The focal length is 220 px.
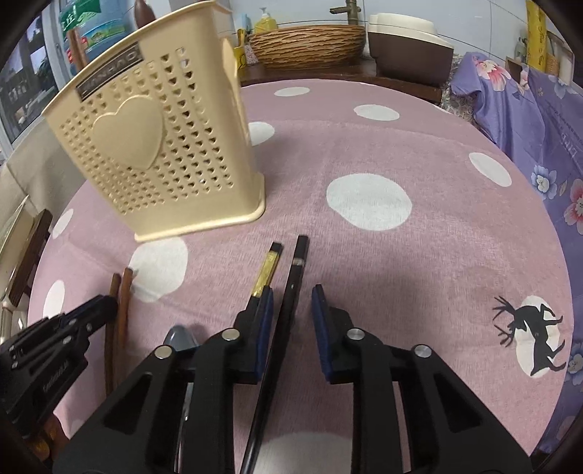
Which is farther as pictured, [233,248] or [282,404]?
[233,248]

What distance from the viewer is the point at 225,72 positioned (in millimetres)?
92

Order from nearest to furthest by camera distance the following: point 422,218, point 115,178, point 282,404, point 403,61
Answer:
1. point 282,404
2. point 115,178
3. point 422,218
4. point 403,61

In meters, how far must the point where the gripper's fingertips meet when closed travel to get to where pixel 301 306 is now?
0.007

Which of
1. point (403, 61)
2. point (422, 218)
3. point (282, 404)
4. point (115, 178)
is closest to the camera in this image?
point (282, 404)

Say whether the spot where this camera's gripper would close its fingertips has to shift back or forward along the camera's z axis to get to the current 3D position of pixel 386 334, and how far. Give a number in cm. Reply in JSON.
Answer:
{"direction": "back", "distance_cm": 2.1}

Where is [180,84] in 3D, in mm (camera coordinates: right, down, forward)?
(-57, -77, 85)

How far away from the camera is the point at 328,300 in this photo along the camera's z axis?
4.97 inches

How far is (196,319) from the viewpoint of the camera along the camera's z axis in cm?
12.8

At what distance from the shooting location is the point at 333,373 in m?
0.06

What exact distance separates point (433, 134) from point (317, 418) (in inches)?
12.68

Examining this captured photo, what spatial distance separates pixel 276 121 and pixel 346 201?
0.613ft

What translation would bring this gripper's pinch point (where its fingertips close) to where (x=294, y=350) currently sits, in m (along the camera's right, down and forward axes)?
(0.000, 0.026, -0.018)

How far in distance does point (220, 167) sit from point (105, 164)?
0.09 meters

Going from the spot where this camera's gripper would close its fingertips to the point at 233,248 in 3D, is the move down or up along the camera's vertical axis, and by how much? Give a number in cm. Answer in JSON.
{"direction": "up", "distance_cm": 2.7}

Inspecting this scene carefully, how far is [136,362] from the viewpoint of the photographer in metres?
0.11

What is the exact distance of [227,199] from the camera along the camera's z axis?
15.7 centimetres

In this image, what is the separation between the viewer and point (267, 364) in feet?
0.35

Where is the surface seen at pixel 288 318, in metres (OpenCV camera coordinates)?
(-0.002, 0.047, 0.121)

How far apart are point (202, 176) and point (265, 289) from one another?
0.08 metres

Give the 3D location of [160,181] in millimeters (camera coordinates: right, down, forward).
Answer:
(-91, -38, 133)

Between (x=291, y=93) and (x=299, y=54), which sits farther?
(x=299, y=54)

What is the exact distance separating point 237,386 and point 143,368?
0.06 m

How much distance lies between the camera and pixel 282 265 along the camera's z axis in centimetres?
14.5

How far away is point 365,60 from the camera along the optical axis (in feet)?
1.93

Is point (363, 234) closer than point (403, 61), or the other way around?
point (363, 234)

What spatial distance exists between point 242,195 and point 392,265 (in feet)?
0.37
